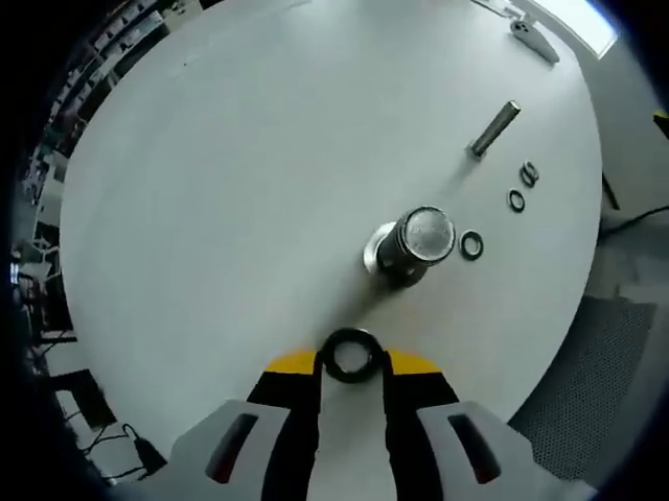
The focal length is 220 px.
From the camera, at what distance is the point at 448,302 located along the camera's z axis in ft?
0.416

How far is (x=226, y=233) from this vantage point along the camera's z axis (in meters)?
0.134

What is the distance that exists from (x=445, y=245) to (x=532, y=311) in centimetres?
13.5

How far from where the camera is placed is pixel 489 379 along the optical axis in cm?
11.9

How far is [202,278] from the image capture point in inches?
5.17

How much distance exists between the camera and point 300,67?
15.3 cm

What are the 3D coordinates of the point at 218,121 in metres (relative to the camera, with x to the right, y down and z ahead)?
(-0.117, -0.121, 0.147)

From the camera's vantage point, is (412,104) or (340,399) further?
(412,104)

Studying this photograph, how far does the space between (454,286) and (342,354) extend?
8.1 cm

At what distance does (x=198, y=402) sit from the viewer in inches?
4.72

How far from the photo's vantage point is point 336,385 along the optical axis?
12.2 centimetres

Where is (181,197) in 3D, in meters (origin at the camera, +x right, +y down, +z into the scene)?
(-0.137, -0.047, 0.139)

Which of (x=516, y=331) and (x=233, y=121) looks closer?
(x=516, y=331)

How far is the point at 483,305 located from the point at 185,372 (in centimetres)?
22.9

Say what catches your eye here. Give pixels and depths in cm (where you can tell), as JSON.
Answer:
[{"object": "white round table", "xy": [229, 188], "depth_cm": 13.8}, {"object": "thinner bolt", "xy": [493, 128], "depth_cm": 10.3}, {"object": "black washer", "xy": [351, 336], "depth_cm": 12.4}, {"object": "stud", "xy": [413, 242], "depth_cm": 6.6}, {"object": "grey mesh chair", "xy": [585, 376]}]

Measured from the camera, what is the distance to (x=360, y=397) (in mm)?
121

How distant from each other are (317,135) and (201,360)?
0.188 metres
